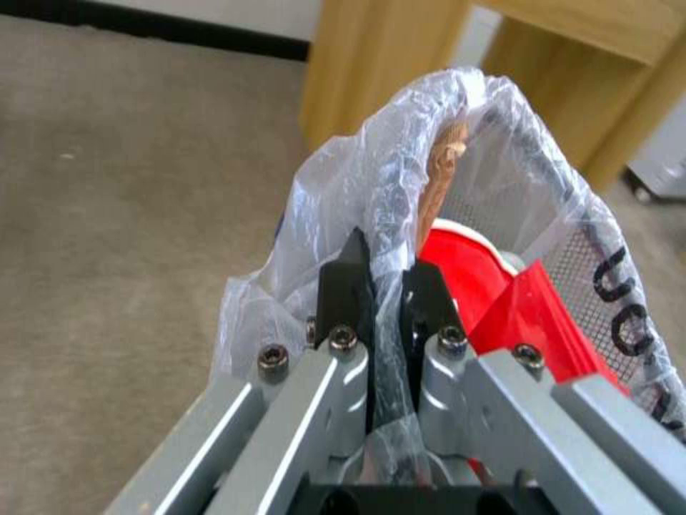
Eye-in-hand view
[request] which one is more distant the surface at column 112, row 237 or the surface at column 325, row 357
[reply] the surface at column 112, row 237
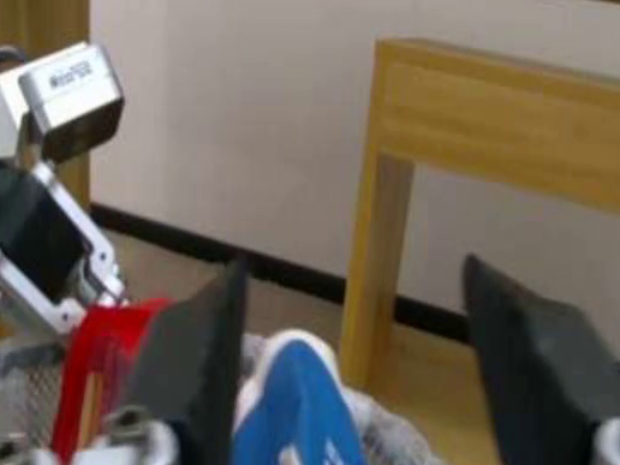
[request] which one is more distant the surface at column 530, row 158 or the surface at column 208, row 161
[reply] the surface at column 208, row 161
